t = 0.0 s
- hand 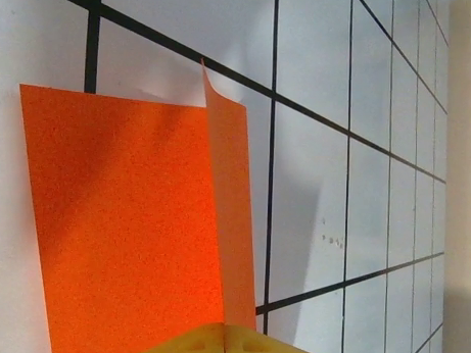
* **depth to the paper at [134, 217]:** 0.117 metres
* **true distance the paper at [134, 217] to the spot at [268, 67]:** 0.107 metres
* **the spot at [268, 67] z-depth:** 0.192 metres
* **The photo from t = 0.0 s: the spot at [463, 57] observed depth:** 0.651 metres
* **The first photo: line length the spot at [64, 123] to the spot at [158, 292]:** 0.058 metres
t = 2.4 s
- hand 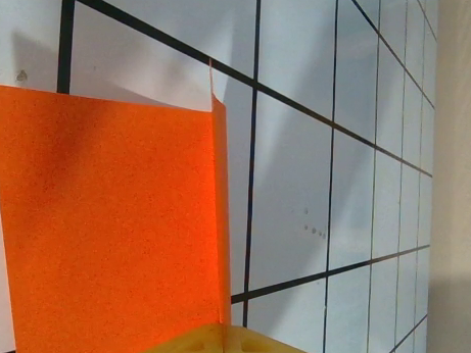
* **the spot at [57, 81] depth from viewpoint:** 0.109 metres
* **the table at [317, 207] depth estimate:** 0.257 metres
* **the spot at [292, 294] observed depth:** 0.227 metres
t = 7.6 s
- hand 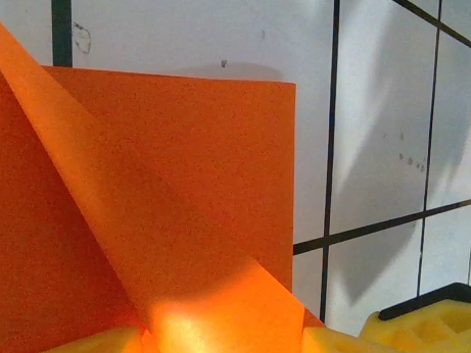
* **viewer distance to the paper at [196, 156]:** 0.103 metres
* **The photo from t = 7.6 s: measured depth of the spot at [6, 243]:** 0.072 metres
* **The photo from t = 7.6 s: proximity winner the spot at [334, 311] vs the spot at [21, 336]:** The spot at [21, 336]
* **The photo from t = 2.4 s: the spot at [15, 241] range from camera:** 0.096 metres
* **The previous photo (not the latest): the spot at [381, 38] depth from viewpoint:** 0.375 metres
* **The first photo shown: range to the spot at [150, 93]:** 0.130 metres
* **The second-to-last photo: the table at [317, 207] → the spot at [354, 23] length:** 0.152 metres
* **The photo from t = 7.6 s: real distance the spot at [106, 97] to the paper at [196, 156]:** 0.028 metres
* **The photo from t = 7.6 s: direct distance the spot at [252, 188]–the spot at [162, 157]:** 0.033 metres
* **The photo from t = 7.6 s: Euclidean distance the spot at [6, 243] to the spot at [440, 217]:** 0.238 metres
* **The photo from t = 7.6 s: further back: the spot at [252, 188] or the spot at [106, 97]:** The spot at [252, 188]
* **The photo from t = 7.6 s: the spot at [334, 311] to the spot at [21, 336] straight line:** 0.122 metres
